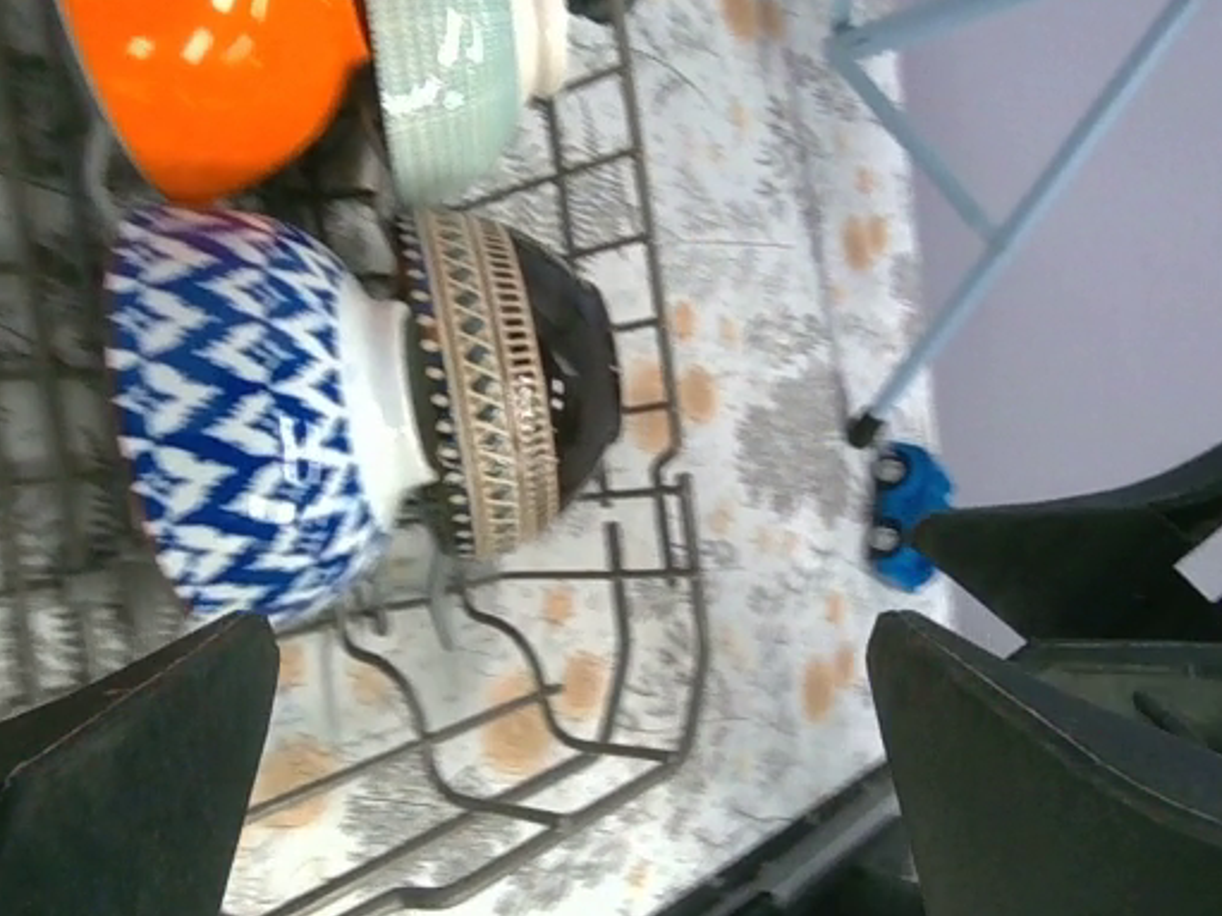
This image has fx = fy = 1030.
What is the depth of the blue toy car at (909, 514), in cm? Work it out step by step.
Physical size ≈ 9.6 cm
Opposite edges: (905, 589), (914, 446)
Size in pixels = sqrt((914 - 905)^2 + (589 - 446)^2) = 143 px
Distance = focal length * physical size / size in pixels = 1030 * 9.6 / 143 = 69.1 cm
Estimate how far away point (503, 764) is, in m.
0.410
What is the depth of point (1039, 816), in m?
0.095
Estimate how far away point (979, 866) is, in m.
0.109
